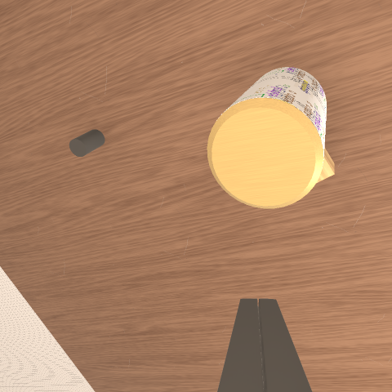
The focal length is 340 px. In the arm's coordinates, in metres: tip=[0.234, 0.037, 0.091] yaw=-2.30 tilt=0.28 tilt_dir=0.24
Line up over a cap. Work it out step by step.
Cap: pixel (87, 143)
Going straight down, the gripper lands at: (282, 206)
Error right in the picture ≈ -0.198 m
Error up in the picture ≈ -0.013 m (as if seen from straight overhead; perspective puts the point's pixel above the landing spot)
Picture right, in the arm's axes = (cos(yaw), sin(yaw)) = (cos(-2.30), sin(-2.30)) = (-0.666, -0.746)
Picture up, in the arm's axes = (-sin(yaw), cos(yaw)) = (0.746, -0.666)
Move = error right · picture right + error up · picture up = -0.198 · (-0.666, -0.746) + (-0.013) · (0.746, -0.666) = (0.122, 0.156) m
Target = tip + move = (0.234, 0.037) + (0.122, 0.156) = (0.356, 0.193) m
Length of the move = √(0.122² + 0.156²) = 0.198 m
Already lined up (within 0.02 m)? 0.198 ≥ 0.02, so no
